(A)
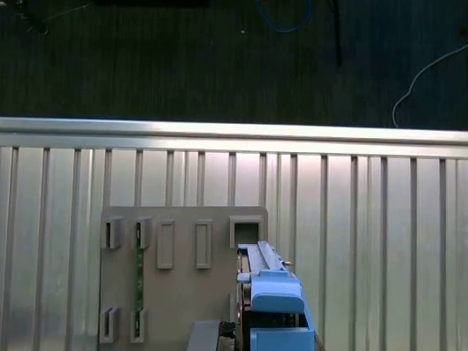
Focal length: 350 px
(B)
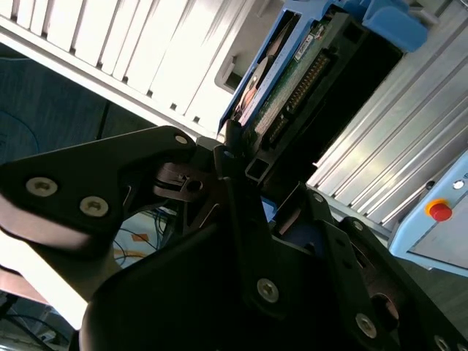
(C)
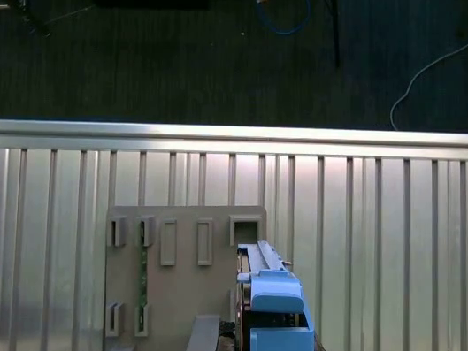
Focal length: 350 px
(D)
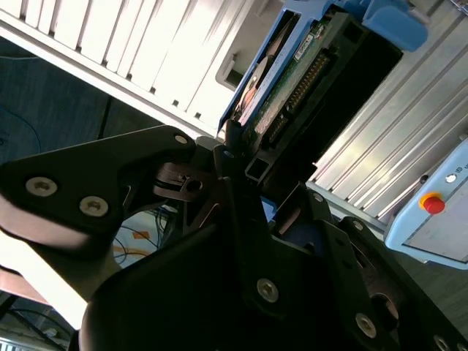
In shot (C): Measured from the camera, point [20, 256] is 462 mm away.
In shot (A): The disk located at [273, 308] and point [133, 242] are 353 mm apart.
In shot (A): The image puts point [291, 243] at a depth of 445 mm.
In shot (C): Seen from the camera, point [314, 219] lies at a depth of 466 mm.
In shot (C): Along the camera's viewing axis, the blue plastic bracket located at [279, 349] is 105 mm out.
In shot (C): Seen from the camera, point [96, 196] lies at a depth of 467 mm.
